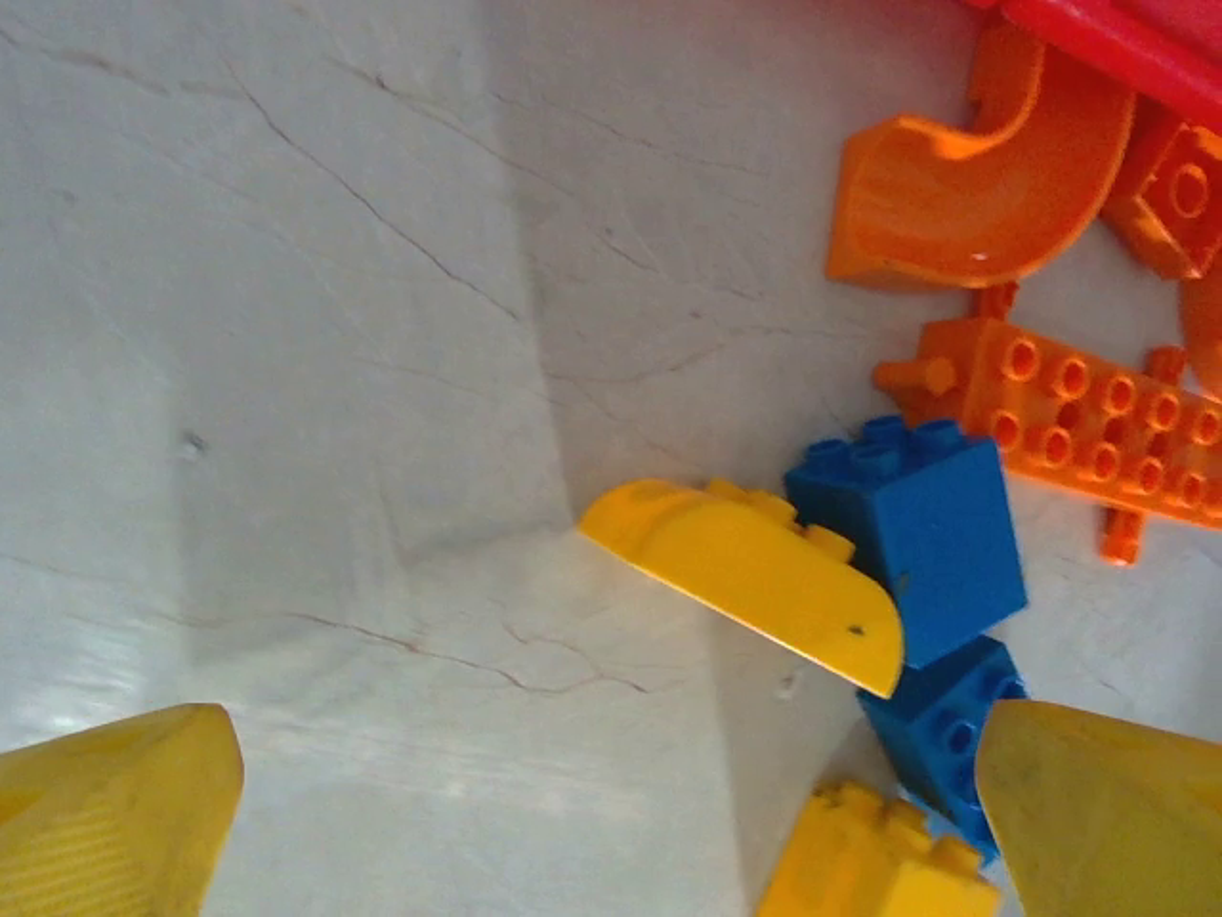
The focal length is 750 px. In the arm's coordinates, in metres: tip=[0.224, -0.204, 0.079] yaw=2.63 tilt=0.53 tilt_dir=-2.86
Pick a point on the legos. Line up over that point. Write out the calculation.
Legos: at (755, 574)
Where the gripper would land: (485, 614)
Error right in the image ≈ 0.041 m
Error up in the image ≈ 0.011 m
Image right, in the arm's axes = (cos(yaw), sin(yaw)) = (cos(2.63), sin(2.63)) = (-0.872, 0.490)
Image up, in the arm's axes = (-sin(yaw), cos(yaw)) = (-0.490, -0.872)
Move = error right × image right + error up × image up = 0.041 × (-0.872, 0.490) + 0.011 × (-0.490, -0.872) = (-0.041, 0.010) m
New position = tip + move = (0.224, -0.204) + (-0.041, 0.010) = (0.183, -0.194) m
Length of the move = √((-0.041)² + 0.010²) = 0.042 m
Lined up before the move (within 0.02 m)? 0.042 ≥ 0.02, so no
